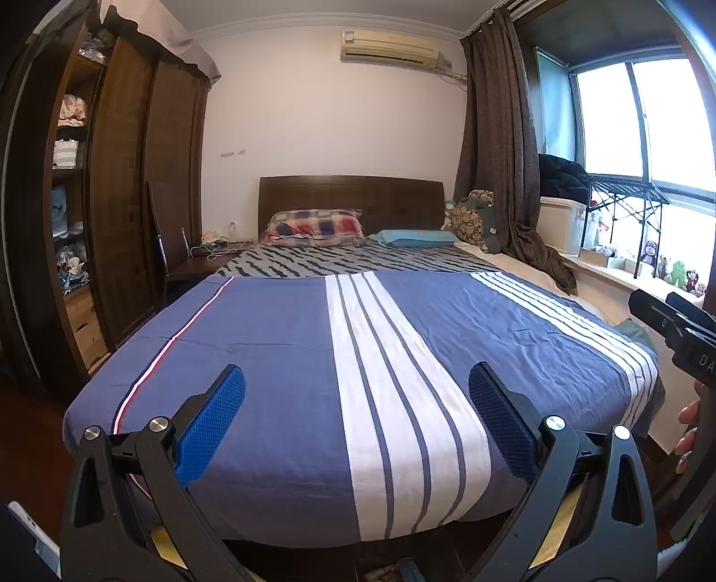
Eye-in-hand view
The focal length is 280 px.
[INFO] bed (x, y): (278, 340)
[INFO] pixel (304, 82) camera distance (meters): 1.8
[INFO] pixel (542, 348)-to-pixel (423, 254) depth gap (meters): 1.1
